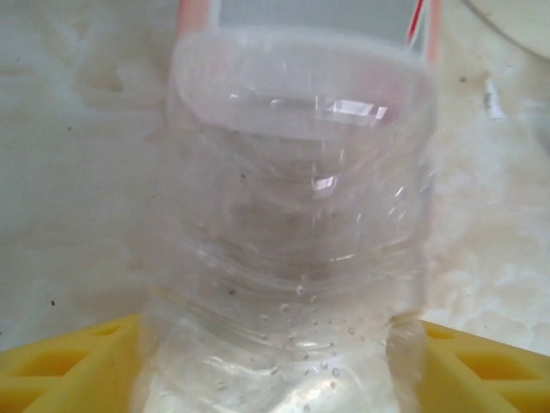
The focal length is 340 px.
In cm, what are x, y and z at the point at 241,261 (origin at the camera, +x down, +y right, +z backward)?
(1.8, -1.0, -11.9)

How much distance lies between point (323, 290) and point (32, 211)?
0.330ft

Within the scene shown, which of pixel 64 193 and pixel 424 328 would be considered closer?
pixel 424 328

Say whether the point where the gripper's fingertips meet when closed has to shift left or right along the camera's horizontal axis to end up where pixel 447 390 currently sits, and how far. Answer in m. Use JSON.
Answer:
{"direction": "right", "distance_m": 0.034}

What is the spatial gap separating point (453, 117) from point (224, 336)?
12.9cm

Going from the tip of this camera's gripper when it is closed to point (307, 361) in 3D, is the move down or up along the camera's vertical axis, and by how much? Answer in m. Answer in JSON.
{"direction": "down", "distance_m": 0.022}

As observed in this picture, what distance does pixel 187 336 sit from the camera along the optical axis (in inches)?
4.47

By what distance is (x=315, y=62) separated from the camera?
12.5cm

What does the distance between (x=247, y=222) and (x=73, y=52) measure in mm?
79

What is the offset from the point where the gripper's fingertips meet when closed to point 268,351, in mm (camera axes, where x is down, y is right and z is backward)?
(16, -1, -26)

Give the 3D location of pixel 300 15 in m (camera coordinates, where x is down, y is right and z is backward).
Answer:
(-0.070, 0.011, -0.122)

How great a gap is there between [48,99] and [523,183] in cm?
19.3

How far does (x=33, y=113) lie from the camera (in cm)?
10.4

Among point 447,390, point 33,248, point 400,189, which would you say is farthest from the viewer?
point 400,189

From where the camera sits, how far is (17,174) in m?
0.102

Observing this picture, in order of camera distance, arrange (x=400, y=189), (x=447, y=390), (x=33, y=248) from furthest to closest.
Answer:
(x=400, y=189) > (x=33, y=248) > (x=447, y=390)

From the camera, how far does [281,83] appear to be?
0.122 meters

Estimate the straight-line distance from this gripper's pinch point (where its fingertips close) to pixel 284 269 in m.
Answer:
0.032

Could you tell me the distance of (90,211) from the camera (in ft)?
0.352

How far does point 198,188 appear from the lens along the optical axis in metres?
0.116

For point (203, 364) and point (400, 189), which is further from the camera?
point (400, 189)

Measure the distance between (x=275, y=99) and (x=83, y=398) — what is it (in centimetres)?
10.2

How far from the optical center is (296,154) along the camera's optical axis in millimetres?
123

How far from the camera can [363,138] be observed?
0.425 ft

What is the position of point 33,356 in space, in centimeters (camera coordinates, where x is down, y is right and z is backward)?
(3.0, -4.7, -6.7)

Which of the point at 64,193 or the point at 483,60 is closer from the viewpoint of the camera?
the point at 64,193
